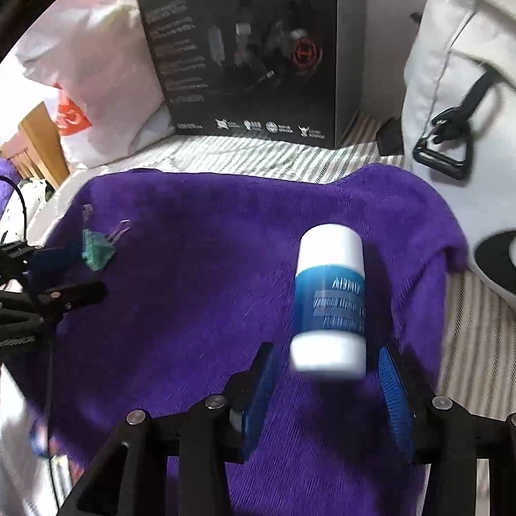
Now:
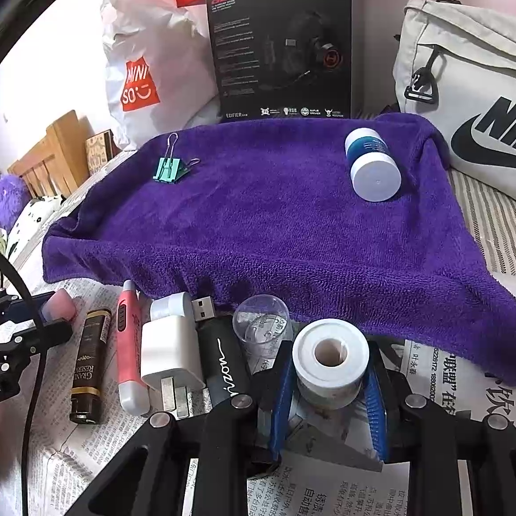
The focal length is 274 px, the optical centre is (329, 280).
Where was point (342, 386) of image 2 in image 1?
out of view
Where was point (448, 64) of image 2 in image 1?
[505, 109]
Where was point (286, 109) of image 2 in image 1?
[247, 123]
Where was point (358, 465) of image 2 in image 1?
out of view
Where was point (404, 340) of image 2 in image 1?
out of view
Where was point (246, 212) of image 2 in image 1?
[166, 373]
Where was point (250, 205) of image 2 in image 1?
[170, 360]
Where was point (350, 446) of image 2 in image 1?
out of view
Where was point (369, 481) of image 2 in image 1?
out of view
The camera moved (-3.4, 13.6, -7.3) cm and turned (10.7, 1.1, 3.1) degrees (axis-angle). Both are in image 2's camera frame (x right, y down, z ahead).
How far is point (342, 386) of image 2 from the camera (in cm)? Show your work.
Match in image 1: out of view, so can't triangulate
Depth: about 8.9 cm
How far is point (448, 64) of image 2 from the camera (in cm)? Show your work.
Match in image 1: (505, 109)
Lens distortion: too large to triangulate
Depth: about 17.9 cm
